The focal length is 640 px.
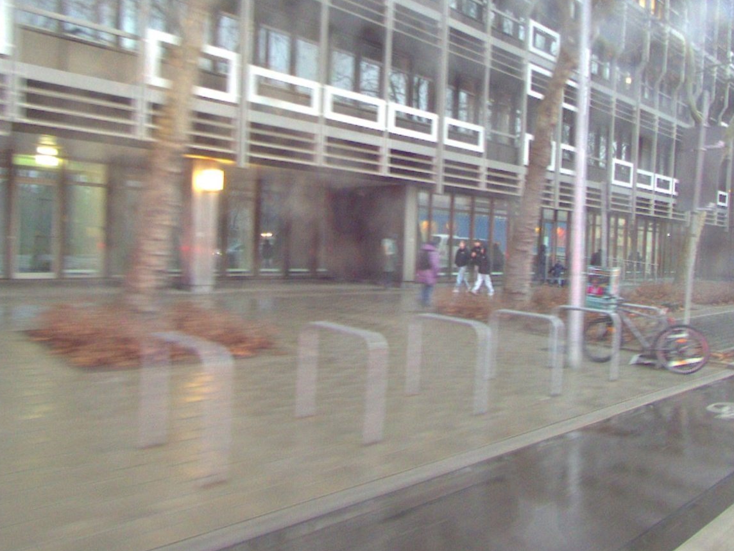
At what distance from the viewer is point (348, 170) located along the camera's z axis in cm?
1836

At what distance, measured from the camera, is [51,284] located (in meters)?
14.1

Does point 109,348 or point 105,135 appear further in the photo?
point 105,135

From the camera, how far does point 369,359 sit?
8.38 metres

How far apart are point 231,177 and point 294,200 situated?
2655 mm

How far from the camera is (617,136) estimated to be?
28969 millimetres

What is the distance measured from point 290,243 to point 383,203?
16.5ft

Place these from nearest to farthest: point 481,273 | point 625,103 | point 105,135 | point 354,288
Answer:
point 105,135, point 354,288, point 481,273, point 625,103

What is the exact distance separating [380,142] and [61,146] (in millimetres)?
8437

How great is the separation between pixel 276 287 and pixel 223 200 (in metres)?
3.50

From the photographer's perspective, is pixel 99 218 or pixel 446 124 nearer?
pixel 99 218

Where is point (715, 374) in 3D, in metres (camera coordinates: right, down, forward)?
(4.73, 1.29, 9.16)

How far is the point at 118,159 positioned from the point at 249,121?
3721 millimetres

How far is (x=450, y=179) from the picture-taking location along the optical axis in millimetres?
20449

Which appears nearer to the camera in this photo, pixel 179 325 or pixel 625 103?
pixel 179 325

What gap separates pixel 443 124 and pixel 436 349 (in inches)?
458

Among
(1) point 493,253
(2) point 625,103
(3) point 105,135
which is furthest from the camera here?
(2) point 625,103

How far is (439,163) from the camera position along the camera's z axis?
64.9 ft

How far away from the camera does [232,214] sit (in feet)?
69.1

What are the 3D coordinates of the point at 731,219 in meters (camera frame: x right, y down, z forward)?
(22.45, -3.34, 41.40)

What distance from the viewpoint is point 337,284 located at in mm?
19494

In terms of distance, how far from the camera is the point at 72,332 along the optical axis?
7616 mm

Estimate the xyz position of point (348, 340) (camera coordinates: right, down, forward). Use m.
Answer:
(-0.29, 0.97, 9.85)
